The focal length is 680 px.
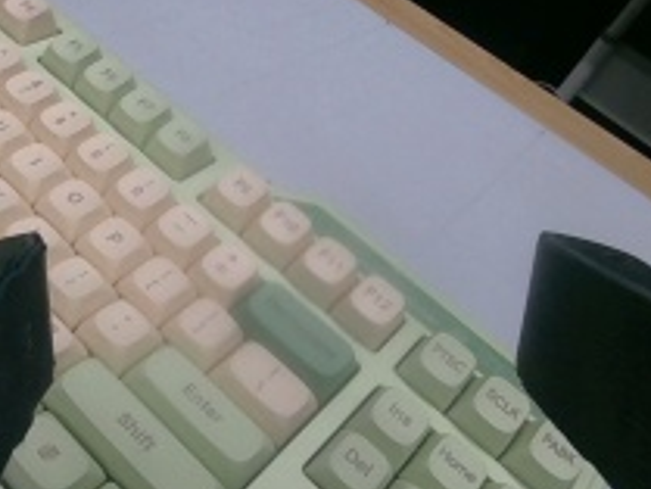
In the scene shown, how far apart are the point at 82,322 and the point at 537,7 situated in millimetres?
1691

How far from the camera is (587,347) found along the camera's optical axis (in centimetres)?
9.4

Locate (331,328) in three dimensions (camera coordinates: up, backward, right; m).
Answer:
(-0.024, -0.197, 0.001)

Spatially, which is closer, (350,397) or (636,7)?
(350,397)

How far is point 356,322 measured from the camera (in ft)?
0.68

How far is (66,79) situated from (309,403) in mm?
145

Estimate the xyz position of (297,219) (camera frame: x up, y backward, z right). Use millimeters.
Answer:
(8, -218, -10)

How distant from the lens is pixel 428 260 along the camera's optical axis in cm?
29.7

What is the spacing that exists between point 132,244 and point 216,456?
0.07 meters

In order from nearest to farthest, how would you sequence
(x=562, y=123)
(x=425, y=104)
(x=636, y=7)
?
(x=425, y=104), (x=562, y=123), (x=636, y=7)

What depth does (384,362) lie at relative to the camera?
205 mm

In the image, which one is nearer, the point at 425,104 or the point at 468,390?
the point at 468,390

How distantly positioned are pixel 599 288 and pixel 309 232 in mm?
133

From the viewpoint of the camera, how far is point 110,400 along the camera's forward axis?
0.16 meters

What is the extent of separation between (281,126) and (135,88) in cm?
9.8

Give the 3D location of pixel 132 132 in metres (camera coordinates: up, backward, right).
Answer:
(0.039, -0.227, -0.067)

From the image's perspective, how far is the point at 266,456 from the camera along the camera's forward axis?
170 millimetres

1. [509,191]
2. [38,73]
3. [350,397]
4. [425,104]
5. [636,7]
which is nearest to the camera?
[350,397]

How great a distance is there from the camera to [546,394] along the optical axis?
0.10m

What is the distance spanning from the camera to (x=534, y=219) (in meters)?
0.35

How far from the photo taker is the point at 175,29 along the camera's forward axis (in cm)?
34.7

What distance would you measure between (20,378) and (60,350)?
8.4 cm

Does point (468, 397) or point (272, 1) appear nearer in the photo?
point (468, 397)
